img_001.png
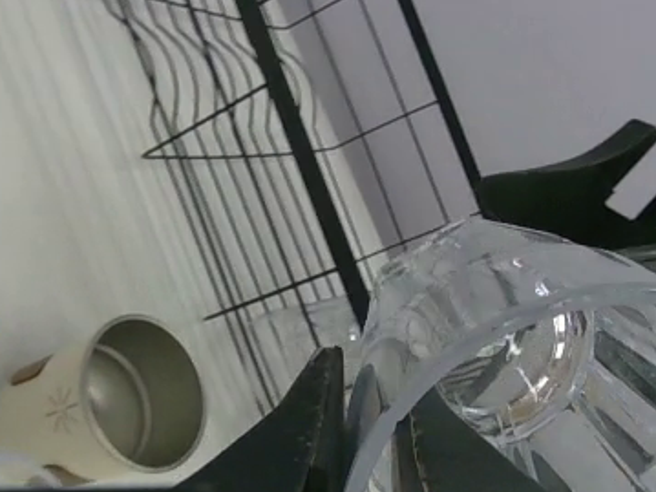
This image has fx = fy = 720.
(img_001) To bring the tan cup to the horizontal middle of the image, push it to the right.
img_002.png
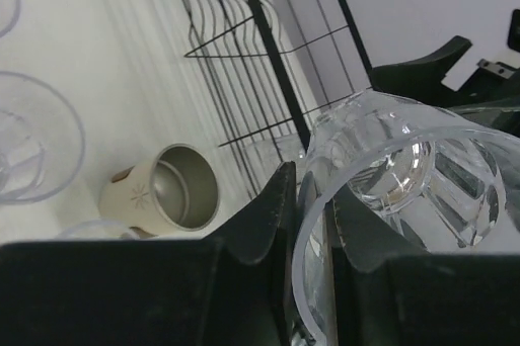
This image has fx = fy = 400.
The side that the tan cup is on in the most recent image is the left.
